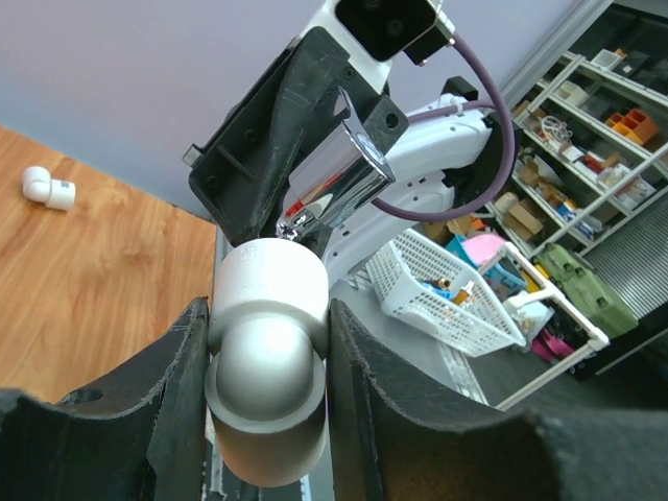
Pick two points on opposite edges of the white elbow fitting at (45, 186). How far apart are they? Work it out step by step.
Actual size ≈ 6.6 cm
Edge pixels: (22, 177), (73, 198)
Apparent size = √((73 - 22)² + (198 - 177)²) = 55 px
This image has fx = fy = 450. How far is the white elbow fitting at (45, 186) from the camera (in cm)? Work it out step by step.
Depth = focal length × actual size / apparent size = 450 × 6.6 / 55 = 54.0 cm
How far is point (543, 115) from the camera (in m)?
4.486
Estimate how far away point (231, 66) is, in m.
0.674
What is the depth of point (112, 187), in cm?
69.4
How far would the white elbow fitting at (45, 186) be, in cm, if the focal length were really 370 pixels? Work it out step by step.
Depth = focal length × actual size / apparent size = 370 × 6.6 / 55 = 44.4 cm
